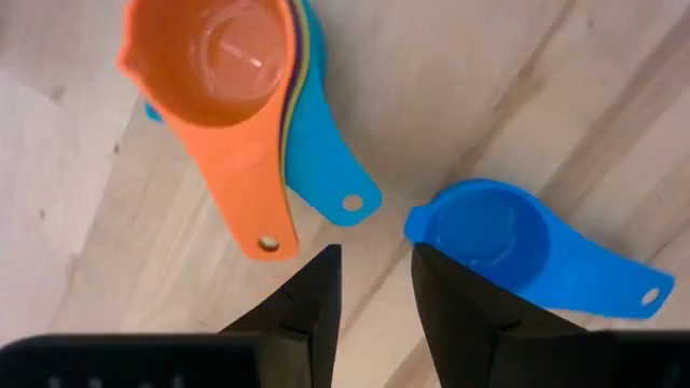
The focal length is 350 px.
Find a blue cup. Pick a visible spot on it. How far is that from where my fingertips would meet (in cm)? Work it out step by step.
Where the fingertips would meet: pixel (380, 258), depth ≈ 11.0 cm
Blue cup: pixel (491, 231), depth ≈ 18.7 cm
Ahead = object depth − fingertip depth = 18.7 − 11.0 = 7.7 cm
Right of the fingertips ≈ 6.7 cm
Down from the fingertips ≈ -0.1 cm
Total distance = √(ahead² + right² + down²) = √(7.7² + 6.7² + (-0.1)²) = 10.2 cm
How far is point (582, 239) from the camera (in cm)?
16.5
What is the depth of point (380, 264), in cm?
21.8
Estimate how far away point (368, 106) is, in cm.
19.4
